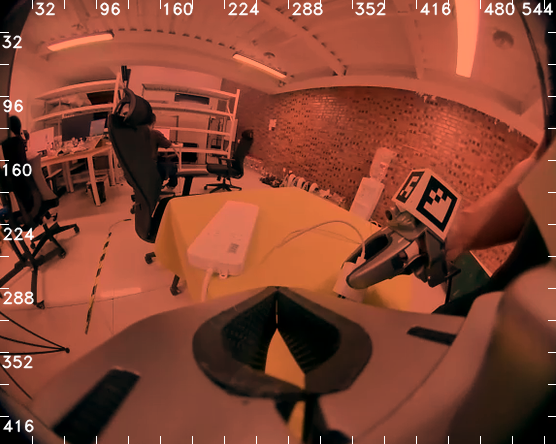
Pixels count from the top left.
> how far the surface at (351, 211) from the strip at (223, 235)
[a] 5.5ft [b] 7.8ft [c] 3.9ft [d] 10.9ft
b
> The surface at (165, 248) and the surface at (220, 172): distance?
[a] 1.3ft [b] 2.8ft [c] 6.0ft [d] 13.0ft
c
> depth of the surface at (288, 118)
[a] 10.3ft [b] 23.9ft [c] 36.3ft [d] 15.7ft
a
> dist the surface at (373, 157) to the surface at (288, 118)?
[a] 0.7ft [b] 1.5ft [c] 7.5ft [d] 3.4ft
c
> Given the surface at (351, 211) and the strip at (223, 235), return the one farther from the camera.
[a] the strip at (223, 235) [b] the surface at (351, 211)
b
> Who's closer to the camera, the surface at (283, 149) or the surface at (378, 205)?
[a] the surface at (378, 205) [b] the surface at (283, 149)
a
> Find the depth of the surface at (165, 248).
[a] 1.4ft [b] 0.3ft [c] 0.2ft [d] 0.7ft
a
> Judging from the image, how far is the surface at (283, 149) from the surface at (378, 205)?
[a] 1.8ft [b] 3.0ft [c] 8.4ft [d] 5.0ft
c
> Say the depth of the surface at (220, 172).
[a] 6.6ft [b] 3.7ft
a
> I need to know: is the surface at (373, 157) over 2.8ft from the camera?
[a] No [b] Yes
b
